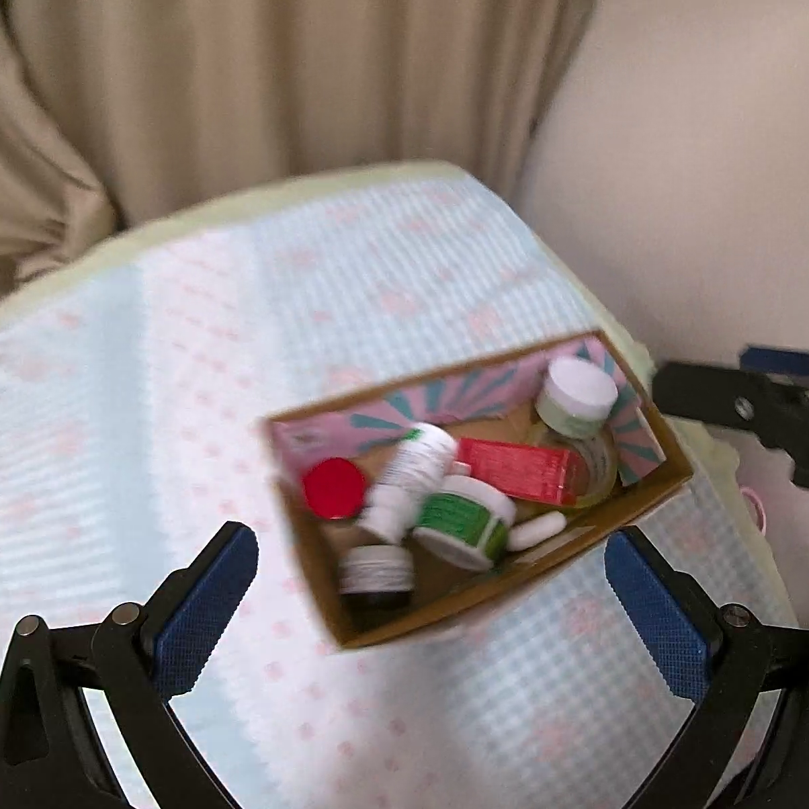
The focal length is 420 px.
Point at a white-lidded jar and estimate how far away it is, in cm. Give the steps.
Pixel: (464, 521)
Endpoints: (424, 504), (506, 539)
Span in the image = √((506 - 424)² + (539 - 504)²) = 89 px
Real span ≈ 6.8 cm
Depth = focal length · real span / span in the image = 420 · 6.8 / 89 = 32.1 cm
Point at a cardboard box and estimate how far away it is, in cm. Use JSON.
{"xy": [483, 397], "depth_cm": 36.7}
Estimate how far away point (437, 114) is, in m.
0.654
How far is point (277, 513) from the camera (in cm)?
34.2
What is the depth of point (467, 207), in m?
0.580
